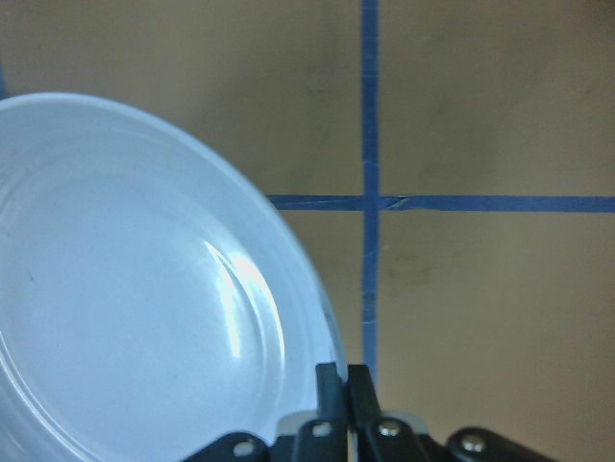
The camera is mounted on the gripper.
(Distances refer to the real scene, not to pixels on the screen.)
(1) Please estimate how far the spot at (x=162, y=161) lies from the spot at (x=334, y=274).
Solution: 15.5cm.
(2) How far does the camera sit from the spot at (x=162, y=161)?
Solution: 17.4cm.
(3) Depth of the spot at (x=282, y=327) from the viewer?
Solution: 18.5cm.
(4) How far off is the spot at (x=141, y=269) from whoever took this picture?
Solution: 18.5cm.
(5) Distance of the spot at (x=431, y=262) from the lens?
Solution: 28.8cm.
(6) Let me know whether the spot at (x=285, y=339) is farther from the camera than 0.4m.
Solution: No.
